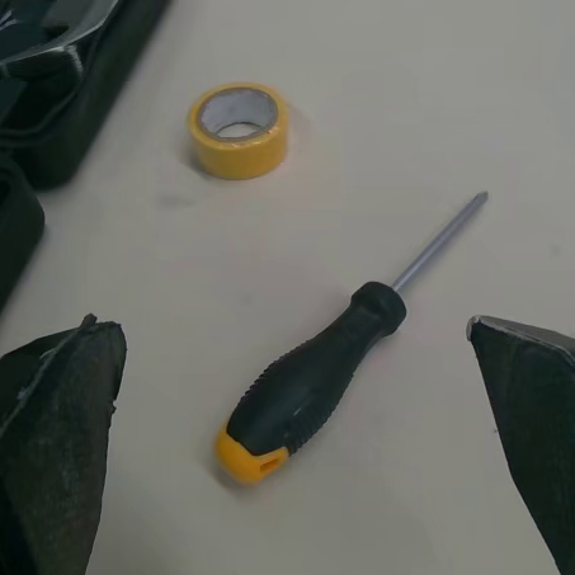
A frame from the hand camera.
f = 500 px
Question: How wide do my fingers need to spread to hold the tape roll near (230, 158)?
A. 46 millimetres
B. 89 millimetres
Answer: A

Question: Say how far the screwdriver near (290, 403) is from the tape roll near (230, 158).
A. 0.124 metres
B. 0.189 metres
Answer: A

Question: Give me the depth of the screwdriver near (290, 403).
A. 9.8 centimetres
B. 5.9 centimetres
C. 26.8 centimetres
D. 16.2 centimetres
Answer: D

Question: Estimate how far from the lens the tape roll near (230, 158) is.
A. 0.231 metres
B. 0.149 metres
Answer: A

